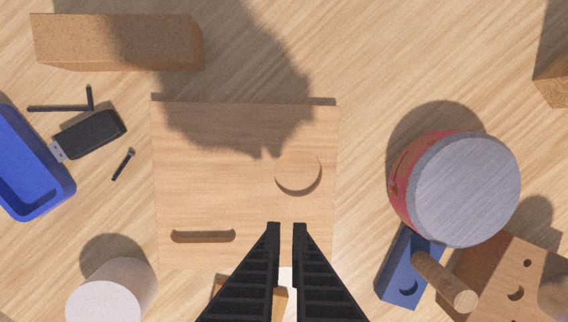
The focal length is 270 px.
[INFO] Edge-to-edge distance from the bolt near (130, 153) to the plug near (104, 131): 0.011 m
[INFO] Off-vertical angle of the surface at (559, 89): 0°
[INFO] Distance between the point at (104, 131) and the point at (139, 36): 0.071 m
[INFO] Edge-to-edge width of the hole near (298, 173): 0.036 m
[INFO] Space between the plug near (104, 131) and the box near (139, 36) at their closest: 0.026 m
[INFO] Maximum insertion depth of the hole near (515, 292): 0.004 m
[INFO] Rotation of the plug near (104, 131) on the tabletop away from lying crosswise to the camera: 28°
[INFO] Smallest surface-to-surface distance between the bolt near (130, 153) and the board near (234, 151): 0.014 m
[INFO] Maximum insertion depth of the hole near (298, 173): 0.005 m
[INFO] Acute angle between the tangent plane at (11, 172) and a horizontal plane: 0°
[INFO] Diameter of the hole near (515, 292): 0.014 m
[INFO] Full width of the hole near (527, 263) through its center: 0.007 m
